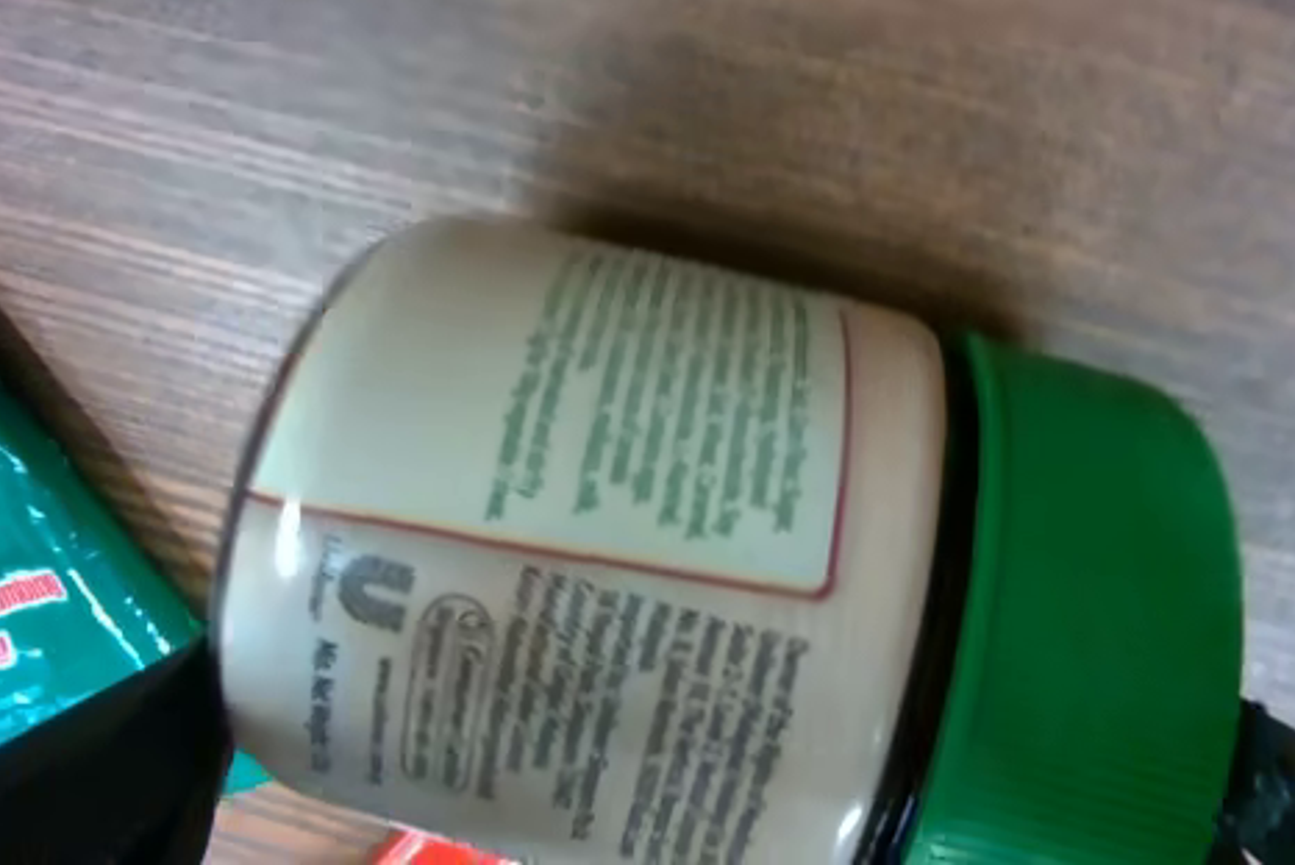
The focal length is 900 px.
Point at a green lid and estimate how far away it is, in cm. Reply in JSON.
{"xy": [1082, 755], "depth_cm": 7.2}
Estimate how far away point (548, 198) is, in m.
0.123
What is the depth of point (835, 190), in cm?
11.5
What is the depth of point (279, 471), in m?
0.077
